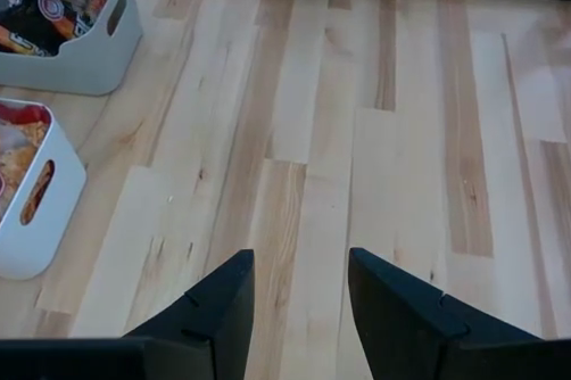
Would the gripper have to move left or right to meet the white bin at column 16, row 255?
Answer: Left.
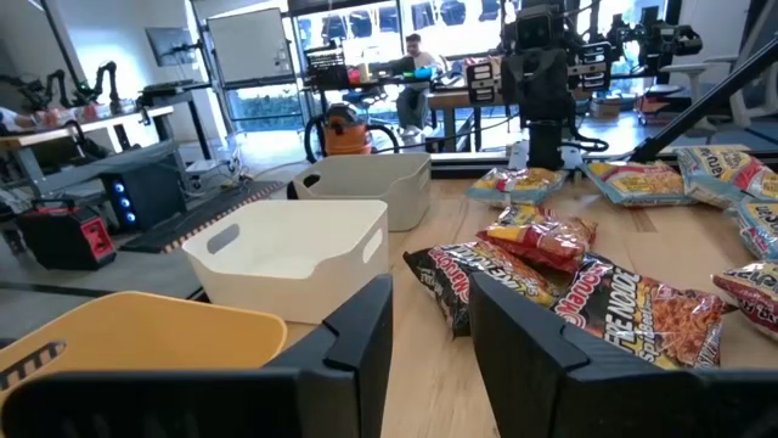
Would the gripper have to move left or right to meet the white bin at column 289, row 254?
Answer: Left.
